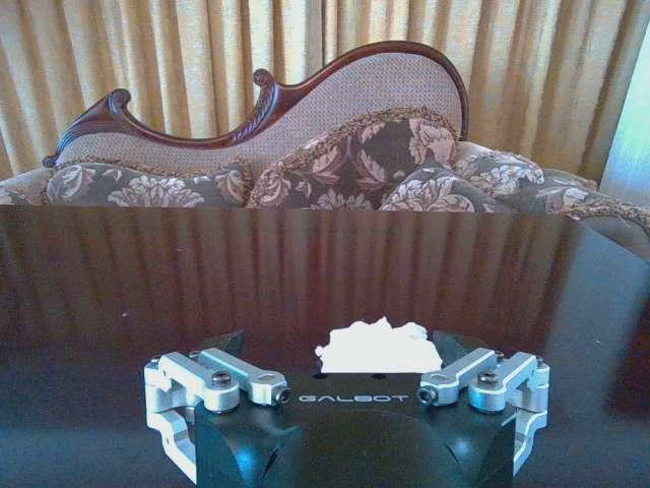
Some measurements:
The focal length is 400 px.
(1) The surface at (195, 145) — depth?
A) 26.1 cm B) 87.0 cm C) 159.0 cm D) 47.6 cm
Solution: C
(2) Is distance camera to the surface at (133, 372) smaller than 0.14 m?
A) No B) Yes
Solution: A
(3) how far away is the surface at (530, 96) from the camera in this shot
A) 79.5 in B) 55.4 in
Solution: A
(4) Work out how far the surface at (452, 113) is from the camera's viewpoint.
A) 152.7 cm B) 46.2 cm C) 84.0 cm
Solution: A
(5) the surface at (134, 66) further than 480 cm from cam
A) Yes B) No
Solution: B
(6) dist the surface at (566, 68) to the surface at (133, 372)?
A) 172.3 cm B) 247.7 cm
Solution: B
